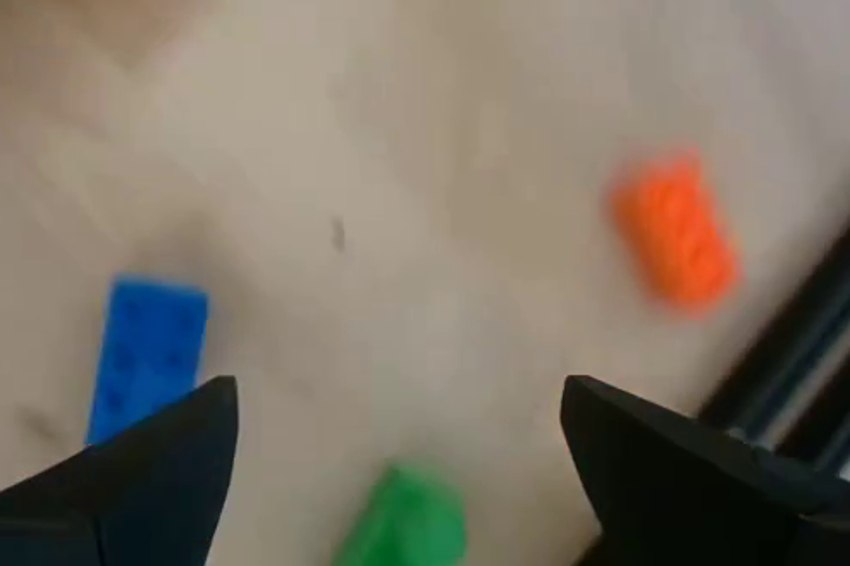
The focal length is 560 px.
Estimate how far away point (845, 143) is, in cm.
26.9
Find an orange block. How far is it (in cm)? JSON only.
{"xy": [675, 231], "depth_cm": 23.6}
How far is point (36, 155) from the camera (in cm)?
19.0
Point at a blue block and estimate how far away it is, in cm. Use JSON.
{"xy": [152, 362], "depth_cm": 18.9}
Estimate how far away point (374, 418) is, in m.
0.232
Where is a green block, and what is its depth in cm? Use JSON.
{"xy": [394, 532], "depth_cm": 21.7}
